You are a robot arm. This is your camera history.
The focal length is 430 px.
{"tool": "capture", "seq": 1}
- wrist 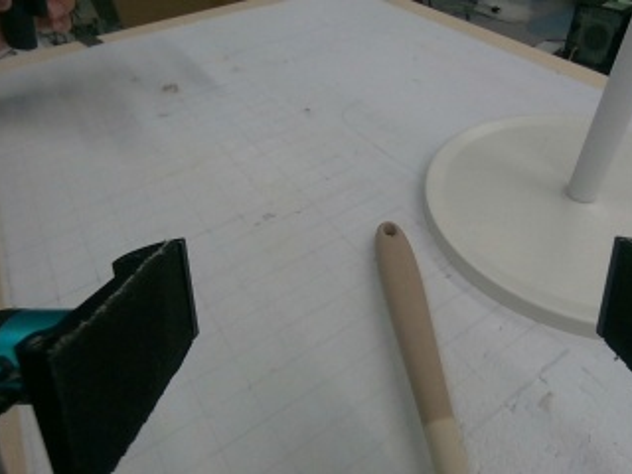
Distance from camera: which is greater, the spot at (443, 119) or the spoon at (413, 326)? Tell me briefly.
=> The spot at (443, 119) is deeper.
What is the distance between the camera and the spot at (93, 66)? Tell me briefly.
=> Roughly 514 millimeters.
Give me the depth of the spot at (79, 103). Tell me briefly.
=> Roughly 448 millimeters.
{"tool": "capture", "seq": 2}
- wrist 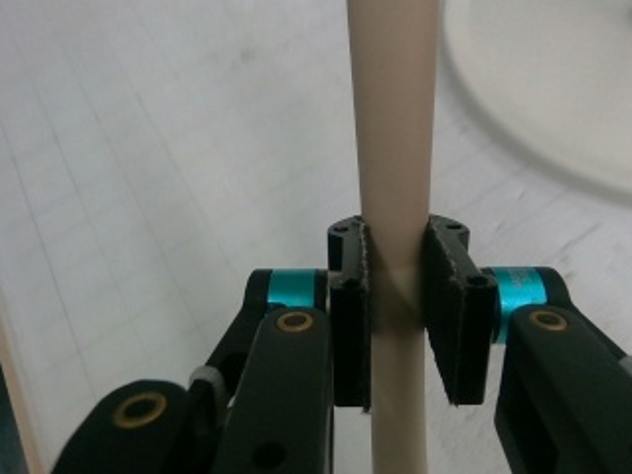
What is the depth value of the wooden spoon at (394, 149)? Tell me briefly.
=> 84 millimeters, roughly.
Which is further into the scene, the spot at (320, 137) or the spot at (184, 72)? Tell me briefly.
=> The spot at (184, 72) is deeper.
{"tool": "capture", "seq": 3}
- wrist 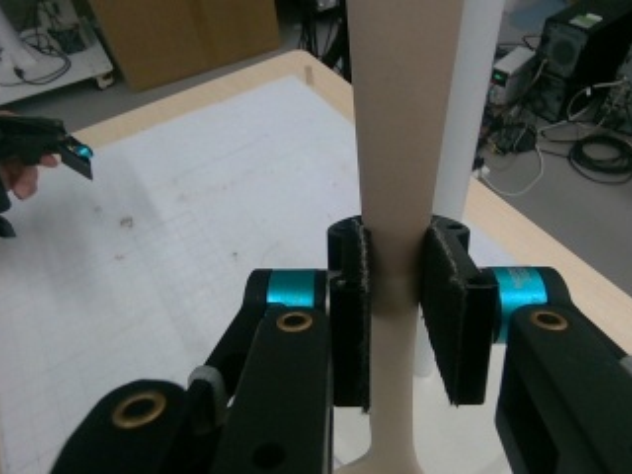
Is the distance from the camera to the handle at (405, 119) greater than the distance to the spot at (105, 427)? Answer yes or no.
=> yes
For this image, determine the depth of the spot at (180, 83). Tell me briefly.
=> Estimated at 1969 millimeters.
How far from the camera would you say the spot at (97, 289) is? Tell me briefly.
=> Somewhere near 489 millimeters.
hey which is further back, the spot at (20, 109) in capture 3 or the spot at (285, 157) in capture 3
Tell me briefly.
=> Farther: the spot at (20, 109) in capture 3
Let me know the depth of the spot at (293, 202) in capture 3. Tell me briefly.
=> The depth is 542 millimeters.
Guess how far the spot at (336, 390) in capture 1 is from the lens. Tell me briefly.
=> Maybe 204 millimeters.
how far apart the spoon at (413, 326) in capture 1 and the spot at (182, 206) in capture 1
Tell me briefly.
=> Looks like 190 millimeters.
